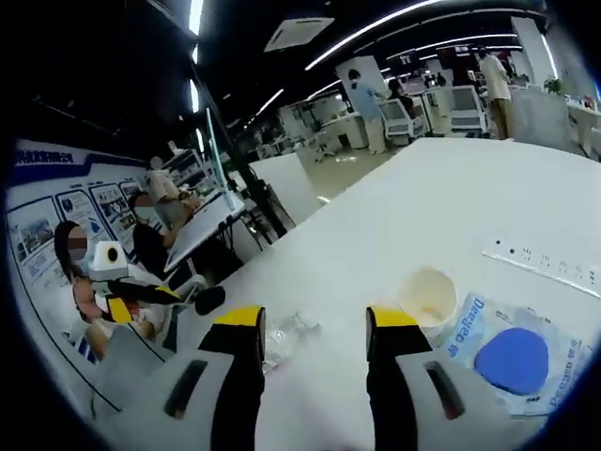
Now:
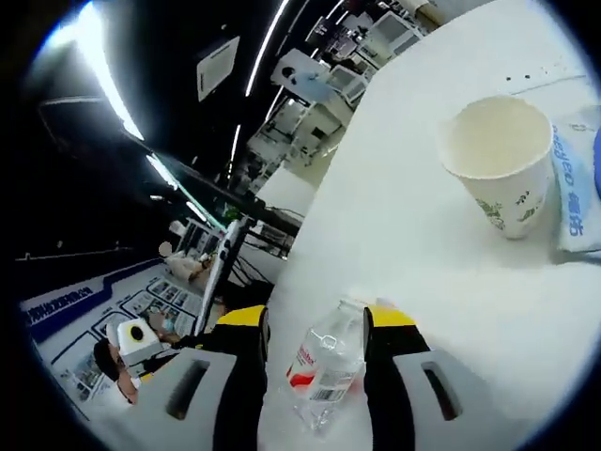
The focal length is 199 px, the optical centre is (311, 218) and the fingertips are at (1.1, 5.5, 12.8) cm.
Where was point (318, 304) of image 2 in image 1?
[274, 302]
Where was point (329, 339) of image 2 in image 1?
[279, 334]
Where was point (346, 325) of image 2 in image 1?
[292, 330]
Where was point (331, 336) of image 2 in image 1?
[281, 332]
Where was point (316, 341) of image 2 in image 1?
[271, 331]
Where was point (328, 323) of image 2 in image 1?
[279, 322]
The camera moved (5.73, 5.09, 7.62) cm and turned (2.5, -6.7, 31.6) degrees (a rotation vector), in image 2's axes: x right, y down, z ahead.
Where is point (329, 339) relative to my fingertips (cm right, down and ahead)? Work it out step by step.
In image 1: (279, 334)
Lens distortion: too large to triangulate
Depth ≈ 14.3 cm
Right of the camera ≈ 1.4 cm
Down from the camera ≈ 10.1 cm
Offset = (right, down, depth) - fingertips = (1.4, 10.1, 14.3) - (1.1, 5.5, 12.8) = (0.3, 4.6, 1.5) cm
Would the fingertips close on that exact spot? no
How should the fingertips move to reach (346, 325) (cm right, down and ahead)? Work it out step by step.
In image 1: (292, 330)
Lens distortion: too large to triangulate
Depth ≈ 14.8 cm
Right of the camera ≈ 2.9 cm
Down from the camera ≈ 9.0 cm
Offset = (right, down, depth) - fingertips = (2.9, 9.0, 14.8) - (1.1, 5.5, 12.8) = (1.8, 3.5, 2.0) cm
Would the fingertips close on that exact spot? no
